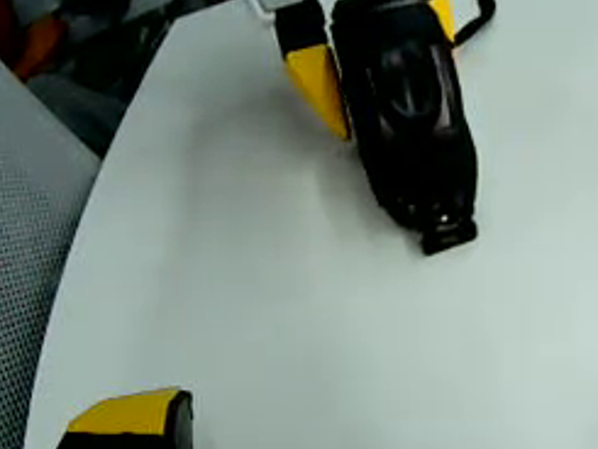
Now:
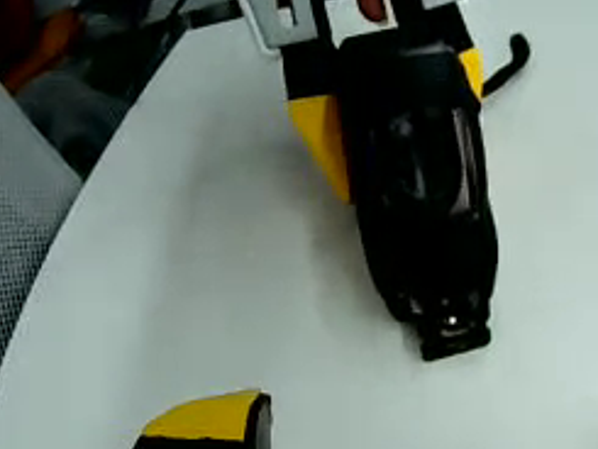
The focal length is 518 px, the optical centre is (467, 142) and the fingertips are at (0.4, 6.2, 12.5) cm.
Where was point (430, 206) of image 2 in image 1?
[418, 123]
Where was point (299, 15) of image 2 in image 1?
out of view
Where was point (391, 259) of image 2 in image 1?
[389, 175]
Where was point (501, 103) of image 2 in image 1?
[472, 51]
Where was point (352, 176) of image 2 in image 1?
[349, 112]
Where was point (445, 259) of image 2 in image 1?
[433, 173]
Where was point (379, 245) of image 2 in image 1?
[378, 165]
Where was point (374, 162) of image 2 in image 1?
[371, 93]
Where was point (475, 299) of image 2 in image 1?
[460, 199]
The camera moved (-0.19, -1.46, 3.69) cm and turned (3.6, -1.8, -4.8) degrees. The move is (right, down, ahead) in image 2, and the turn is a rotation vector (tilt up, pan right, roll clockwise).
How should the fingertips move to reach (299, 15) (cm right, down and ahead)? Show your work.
Same point in image 1: out of view, so can't triangulate
Estimated depth ≈ 20.2 cm
Right of the camera ≈ -7.0 cm
Down from the camera ≈ -5.3 cm
Offset = (right, down, depth) - fingertips = (-7.0, -5.3, 20.2) - (0.4, 6.2, 12.5) = (-7.4, -11.5, 7.7) cm
Between the fingers? no
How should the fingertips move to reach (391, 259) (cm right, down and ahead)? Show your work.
Same point in image 1: (389, 175)
Lens distortion: small
Corrected for the turn = (389, 175) rotated by (-3.6, 1.8, 4.8) degrees = (401, 202)
Parallax in y = 202 - 259 = -57 px
Pixels from centre = 202 - 142 = 60 px
Depth = (focal length · move down - pixels from centre · move ahead) / parallax = (518 · (-1.46) - 60 · 3.69) / (-57) = (-756.28 - 221.4) / (-57) = -977.68 / (-57) = 17.2 cm
Right of the camera ≈ -2.6 cm
Down from the camera ≈ 4.0 cm
Offset = (right, down, depth) - fingertips = (-2.6, 4.0, 17.2) - (0.4, 6.2, 12.5) = (-3.0, -2.2, 4.7) cm
Between the fingers? no
